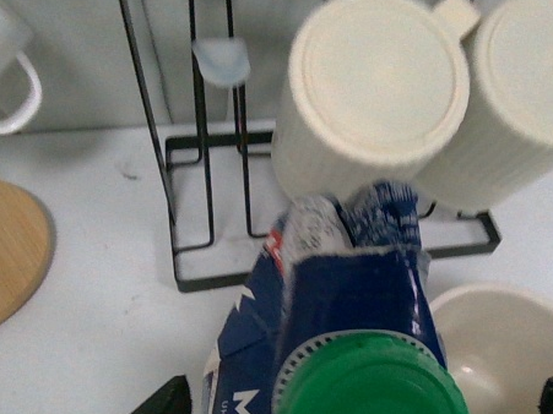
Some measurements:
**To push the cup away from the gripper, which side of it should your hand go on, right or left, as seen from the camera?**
left

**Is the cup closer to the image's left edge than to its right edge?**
no

